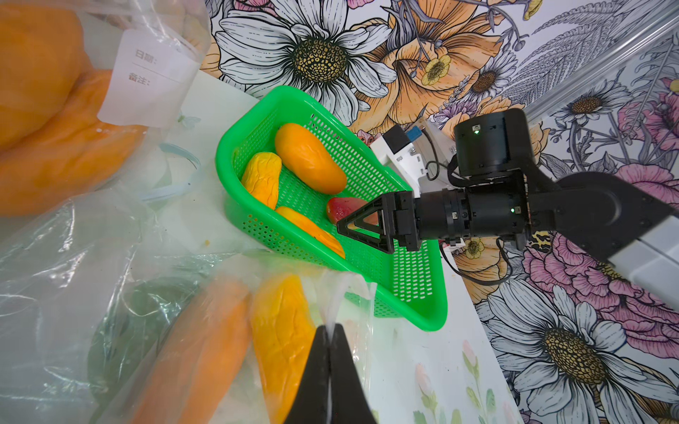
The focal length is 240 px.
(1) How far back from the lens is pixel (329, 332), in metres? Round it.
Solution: 0.09m
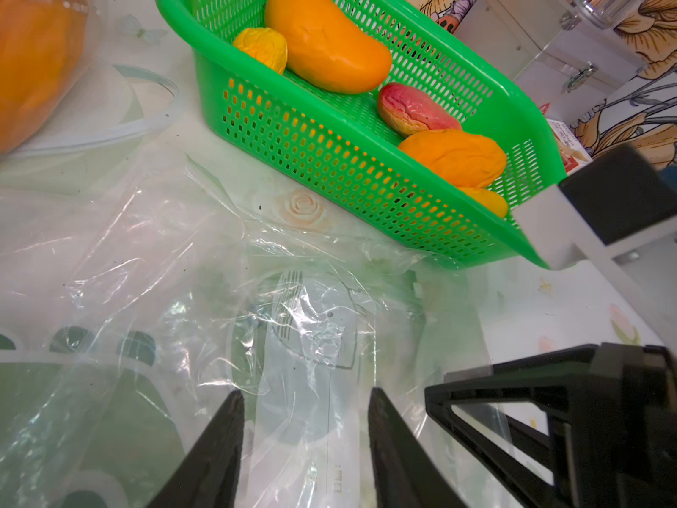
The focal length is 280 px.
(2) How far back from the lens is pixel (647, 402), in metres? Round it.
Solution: 0.11m
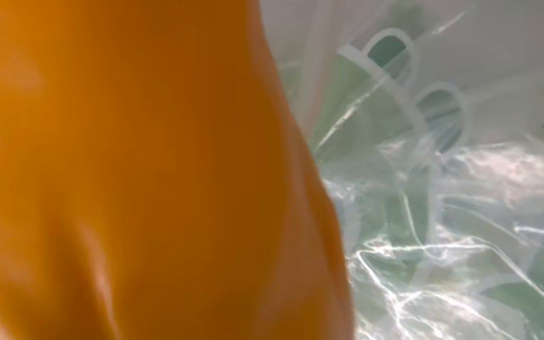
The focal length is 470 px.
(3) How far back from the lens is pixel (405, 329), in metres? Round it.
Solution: 0.24m
